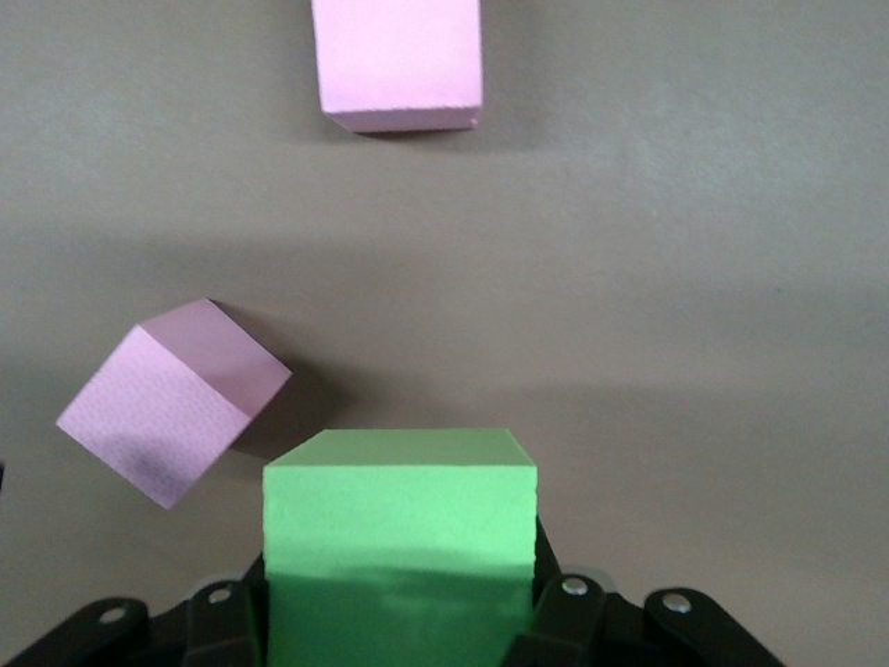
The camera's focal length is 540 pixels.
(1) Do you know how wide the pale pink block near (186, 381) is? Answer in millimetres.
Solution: 55 mm
